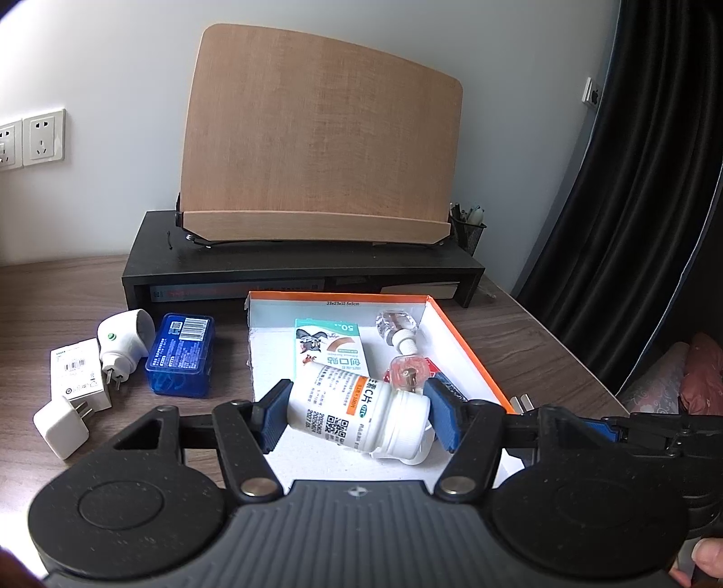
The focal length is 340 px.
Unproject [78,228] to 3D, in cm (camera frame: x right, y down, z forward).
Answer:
(-46.0, -13.2, 39.5)

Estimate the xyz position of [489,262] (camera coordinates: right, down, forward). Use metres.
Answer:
(0.351, -0.127, 0.858)

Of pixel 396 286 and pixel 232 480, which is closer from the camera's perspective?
pixel 232 480

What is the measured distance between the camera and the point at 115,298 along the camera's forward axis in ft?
1.197

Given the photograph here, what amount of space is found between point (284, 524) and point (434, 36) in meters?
0.667

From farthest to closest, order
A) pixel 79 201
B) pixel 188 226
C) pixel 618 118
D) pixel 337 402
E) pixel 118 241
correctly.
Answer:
pixel 618 118, pixel 118 241, pixel 79 201, pixel 188 226, pixel 337 402

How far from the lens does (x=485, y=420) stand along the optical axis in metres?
0.090

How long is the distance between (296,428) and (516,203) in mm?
830

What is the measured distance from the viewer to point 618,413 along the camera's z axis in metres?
0.386

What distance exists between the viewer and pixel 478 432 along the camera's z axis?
0.272 feet

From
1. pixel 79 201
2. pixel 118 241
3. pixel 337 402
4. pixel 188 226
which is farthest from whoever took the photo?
pixel 118 241

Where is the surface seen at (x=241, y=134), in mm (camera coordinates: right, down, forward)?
(-140, -207, 344)

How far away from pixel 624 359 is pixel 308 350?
0.805 meters

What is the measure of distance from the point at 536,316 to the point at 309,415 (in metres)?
0.965

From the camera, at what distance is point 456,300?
1.804ft

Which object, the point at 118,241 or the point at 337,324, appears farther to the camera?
the point at 118,241

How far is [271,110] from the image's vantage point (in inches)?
13.67

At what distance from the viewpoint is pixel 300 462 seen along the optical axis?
0.849 ft

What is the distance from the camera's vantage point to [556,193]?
80.3cm

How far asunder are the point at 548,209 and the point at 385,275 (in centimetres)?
67.6

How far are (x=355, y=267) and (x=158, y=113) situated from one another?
0.376m

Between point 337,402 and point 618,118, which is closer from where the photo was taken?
point 337,402

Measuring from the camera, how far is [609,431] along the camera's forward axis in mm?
159
